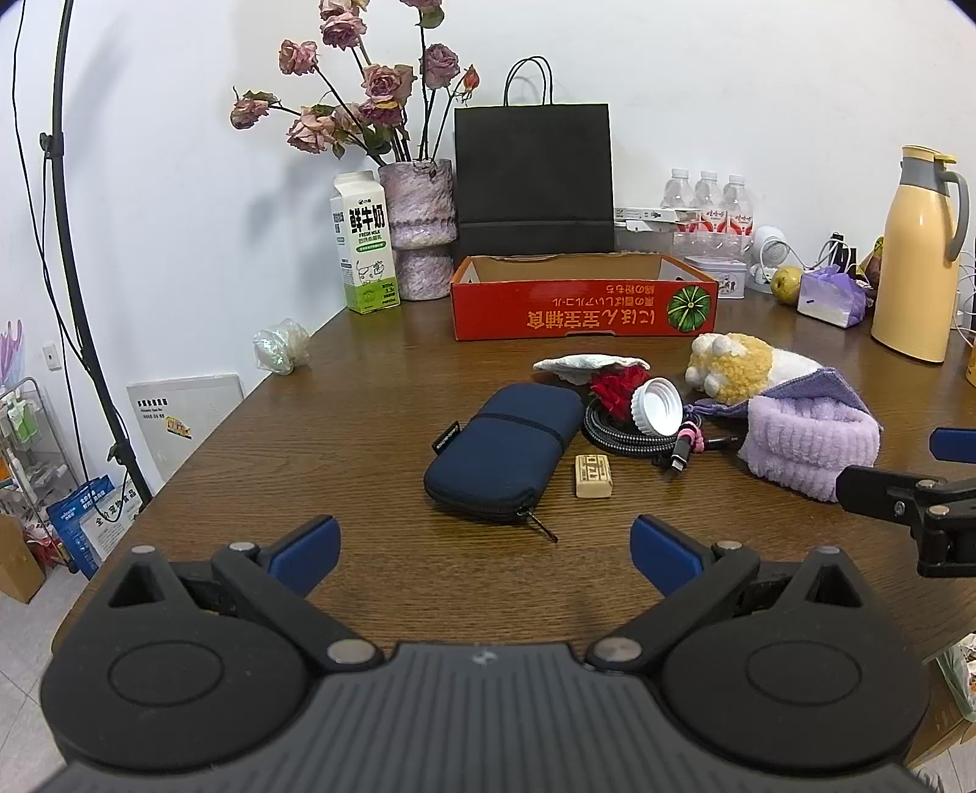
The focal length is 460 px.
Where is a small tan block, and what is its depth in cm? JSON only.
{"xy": [593, 476], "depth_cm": 26.9}
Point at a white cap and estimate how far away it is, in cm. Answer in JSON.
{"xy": [657, 406], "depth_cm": 30.3}
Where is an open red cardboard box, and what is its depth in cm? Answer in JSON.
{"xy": [583, 308], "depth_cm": 51.6}
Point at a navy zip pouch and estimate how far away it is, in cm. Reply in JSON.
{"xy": [504, 455], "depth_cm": 26.8}
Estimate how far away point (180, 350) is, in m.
0.941
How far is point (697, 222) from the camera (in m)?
0.724
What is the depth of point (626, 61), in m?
0.637
